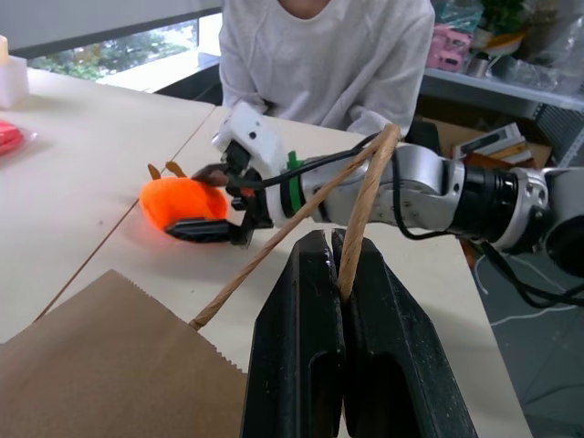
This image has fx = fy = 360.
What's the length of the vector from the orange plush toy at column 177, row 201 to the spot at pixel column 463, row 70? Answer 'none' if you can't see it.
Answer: 1346 mm
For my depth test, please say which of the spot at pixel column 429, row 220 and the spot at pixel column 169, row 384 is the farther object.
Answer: the spot at pixel column 429, row 220
